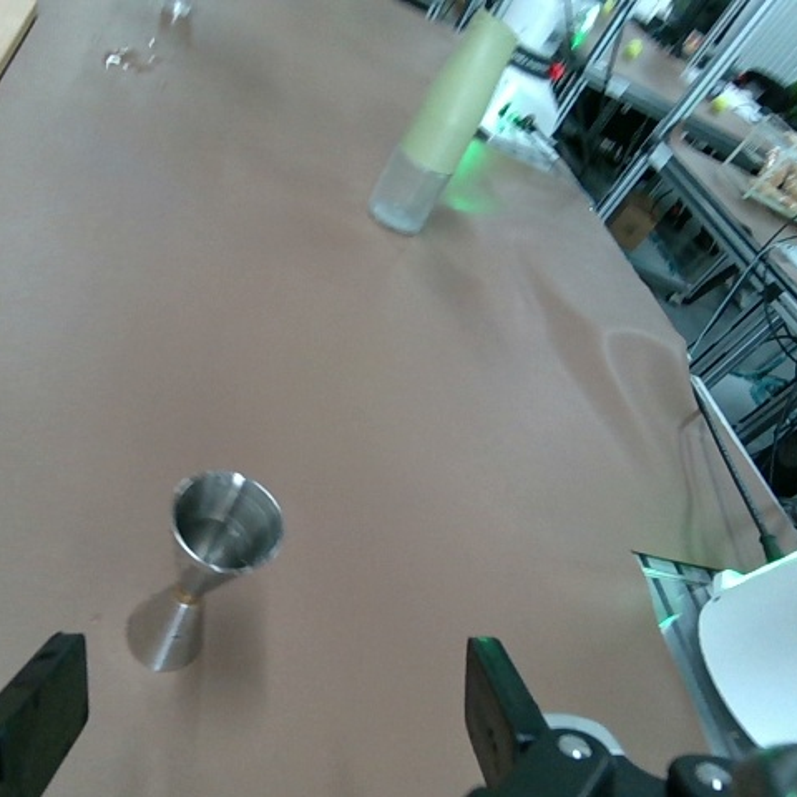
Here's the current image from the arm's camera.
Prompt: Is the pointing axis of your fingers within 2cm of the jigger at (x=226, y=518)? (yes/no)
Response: No.

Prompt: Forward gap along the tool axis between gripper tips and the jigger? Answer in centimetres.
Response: 13.0cm.

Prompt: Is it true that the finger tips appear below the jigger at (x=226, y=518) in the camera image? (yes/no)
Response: Yes.

